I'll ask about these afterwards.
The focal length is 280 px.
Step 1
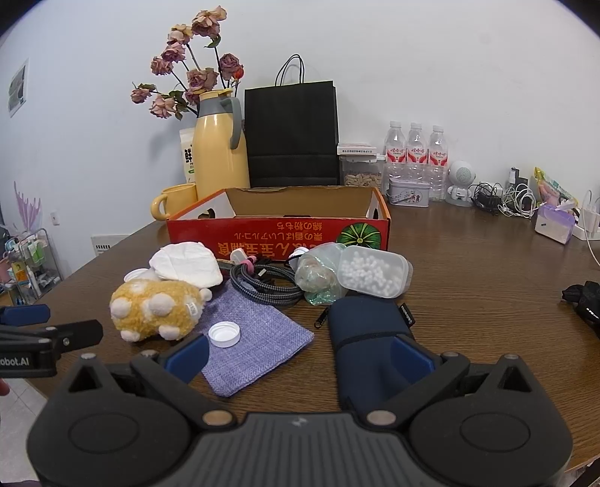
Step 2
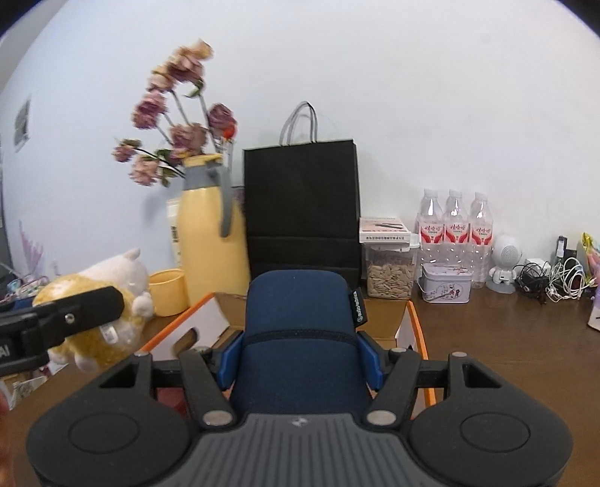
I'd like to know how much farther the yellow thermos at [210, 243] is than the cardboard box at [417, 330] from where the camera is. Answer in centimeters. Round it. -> around 17 cm
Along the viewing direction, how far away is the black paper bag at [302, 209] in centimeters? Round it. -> around 58 cm
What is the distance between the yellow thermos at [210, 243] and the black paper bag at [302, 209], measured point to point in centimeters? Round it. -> around 21 cm
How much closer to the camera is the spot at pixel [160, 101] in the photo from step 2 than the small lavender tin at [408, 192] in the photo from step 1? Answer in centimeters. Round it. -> 22 cm
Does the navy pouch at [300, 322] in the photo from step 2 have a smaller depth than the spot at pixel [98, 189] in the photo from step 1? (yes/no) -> yes
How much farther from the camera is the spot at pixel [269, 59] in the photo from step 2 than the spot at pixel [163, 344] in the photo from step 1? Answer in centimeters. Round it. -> 32 cm
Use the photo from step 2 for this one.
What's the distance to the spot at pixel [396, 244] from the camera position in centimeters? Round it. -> around 51 cm
